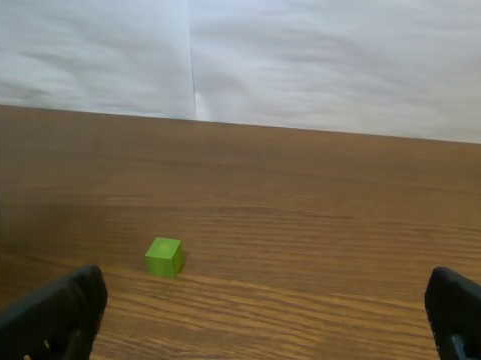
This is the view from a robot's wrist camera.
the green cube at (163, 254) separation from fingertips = 230 mm
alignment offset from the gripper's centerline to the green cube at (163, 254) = 97 mm to the left; 130 mm down
